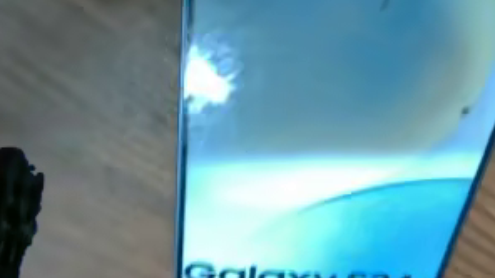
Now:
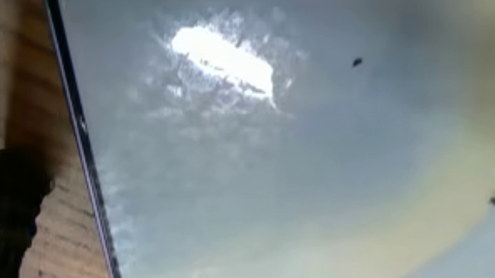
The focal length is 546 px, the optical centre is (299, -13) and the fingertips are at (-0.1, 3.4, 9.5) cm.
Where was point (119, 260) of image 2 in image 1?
[191, 150]
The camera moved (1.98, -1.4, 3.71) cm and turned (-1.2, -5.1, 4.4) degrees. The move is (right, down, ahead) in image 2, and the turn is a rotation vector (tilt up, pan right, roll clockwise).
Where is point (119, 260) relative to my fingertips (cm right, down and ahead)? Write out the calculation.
Same point in image 1: (191, 150)
Lens distortion: small
Without the rotation = (191, 150) rotated by (1.2, 5.1, -4.4) degrees = (253, 141)
Shift in x = 253 - 119 = 134 px
Pixels from centre = 253 - 299 = -46 px
Depth = (focal length * move right - pixels from centre * move ahead) / shift = (546 * 1.98 - (-46) * 3.71) / 134 = (1081.08 - (-170.66)) / 134 = 1251.74 / 134 = 9.3 cm
Right of the camera = (x - centre x) * depth / focal length = (119 - 299) * 9.3 / 546 = -3.1 cm
Down from the camera = (y - centre y) * depth / focal length = (260 - (-13)) * 9.3 / 546 = 4.7 cm
Offset = (right, down, depth) - fingertips = (-3.1, 4.7, 9.3) - (-0.1, 3.4, 9.5) = (-3.0, 1.3, -0.2) cm
Between the fingers? maybe
